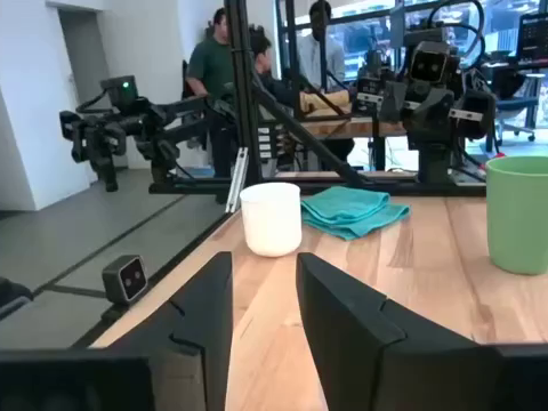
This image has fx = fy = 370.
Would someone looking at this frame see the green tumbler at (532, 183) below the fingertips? no
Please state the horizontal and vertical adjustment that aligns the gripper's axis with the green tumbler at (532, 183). right: 0.293 m and down: 0.056 m
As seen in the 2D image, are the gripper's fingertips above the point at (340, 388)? yes
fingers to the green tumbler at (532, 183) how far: 0.401 m
